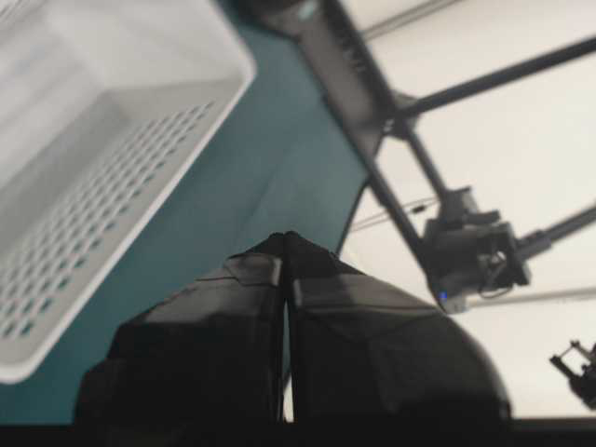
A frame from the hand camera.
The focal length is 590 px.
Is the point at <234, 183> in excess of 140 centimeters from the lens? no
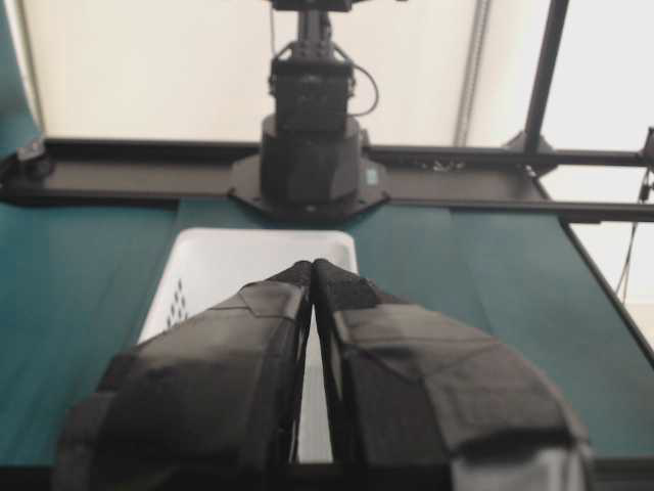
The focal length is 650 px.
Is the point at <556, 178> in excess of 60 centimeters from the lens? yes
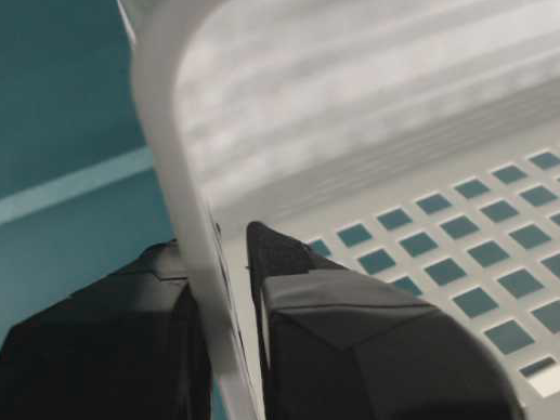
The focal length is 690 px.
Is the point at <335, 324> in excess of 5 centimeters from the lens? yes
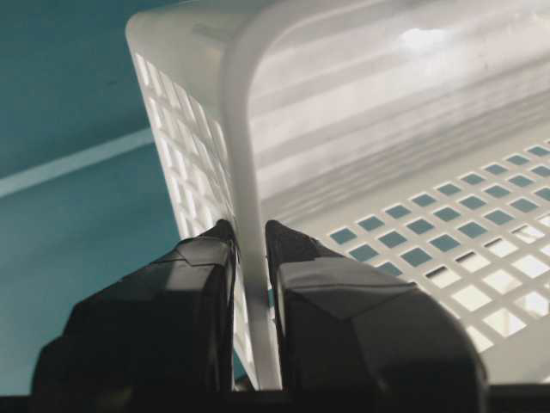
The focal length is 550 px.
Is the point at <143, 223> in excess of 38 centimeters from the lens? yes
